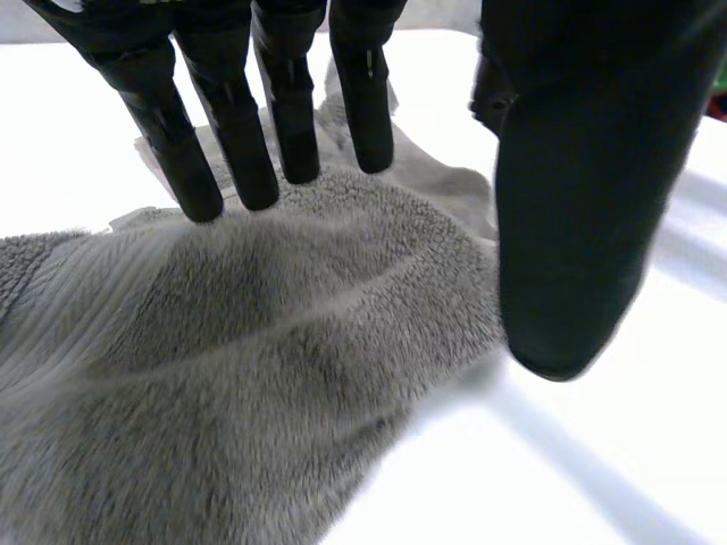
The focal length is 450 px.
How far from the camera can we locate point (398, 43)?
0.872m
